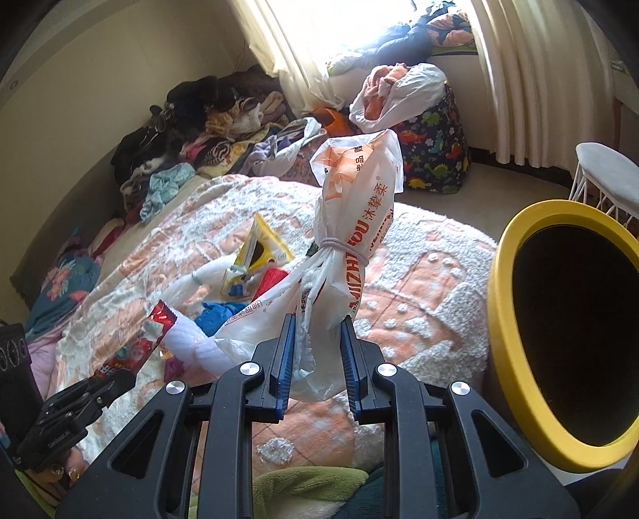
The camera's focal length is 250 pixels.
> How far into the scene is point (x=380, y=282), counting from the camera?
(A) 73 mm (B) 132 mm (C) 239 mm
C
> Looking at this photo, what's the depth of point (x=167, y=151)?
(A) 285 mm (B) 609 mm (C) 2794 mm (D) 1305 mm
D
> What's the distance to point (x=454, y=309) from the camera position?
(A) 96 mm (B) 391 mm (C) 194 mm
C
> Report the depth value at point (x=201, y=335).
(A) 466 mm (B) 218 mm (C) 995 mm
B
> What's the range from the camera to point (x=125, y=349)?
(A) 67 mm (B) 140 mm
B
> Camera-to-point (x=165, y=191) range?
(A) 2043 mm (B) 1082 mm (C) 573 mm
B
